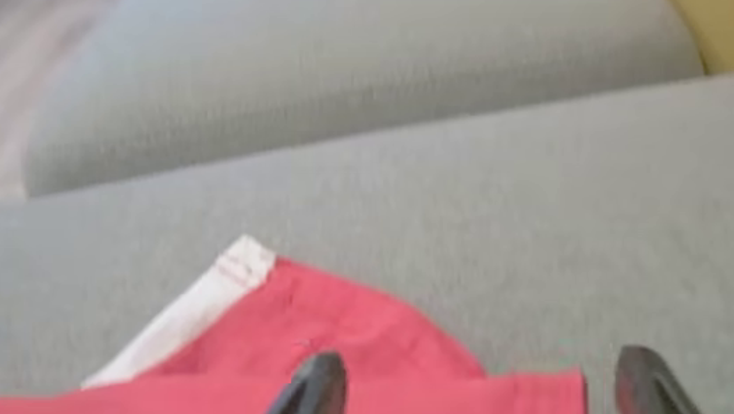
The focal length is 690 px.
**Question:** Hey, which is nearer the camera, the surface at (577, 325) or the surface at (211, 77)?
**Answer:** the surface at (577, 325)

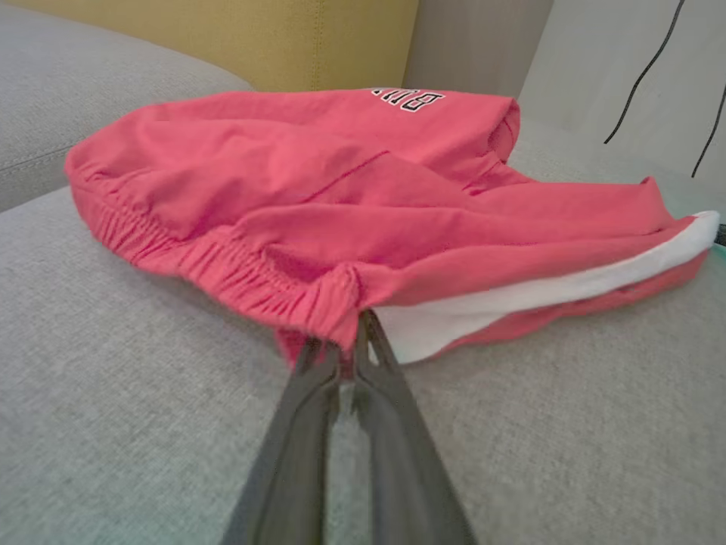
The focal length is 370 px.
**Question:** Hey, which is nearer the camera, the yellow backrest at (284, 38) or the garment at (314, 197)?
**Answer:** the garment

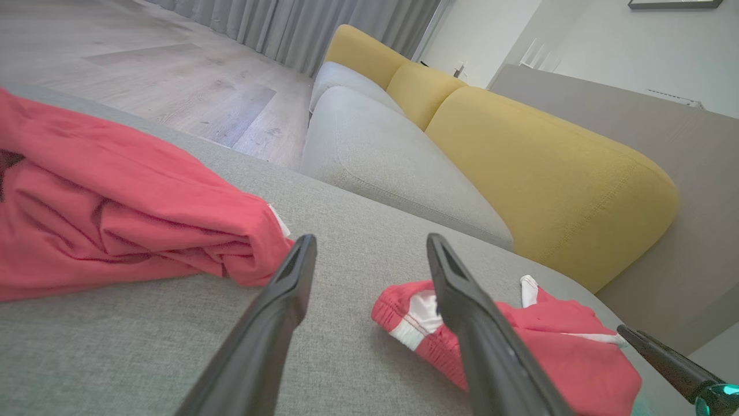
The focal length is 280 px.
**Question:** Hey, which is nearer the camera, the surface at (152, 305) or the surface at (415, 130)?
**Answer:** the surface at (152, 305)

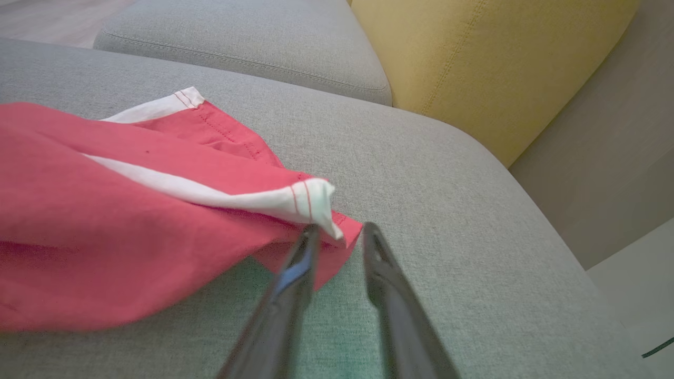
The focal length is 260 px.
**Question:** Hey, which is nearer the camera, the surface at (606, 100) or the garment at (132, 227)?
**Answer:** the garment at (132, 227)

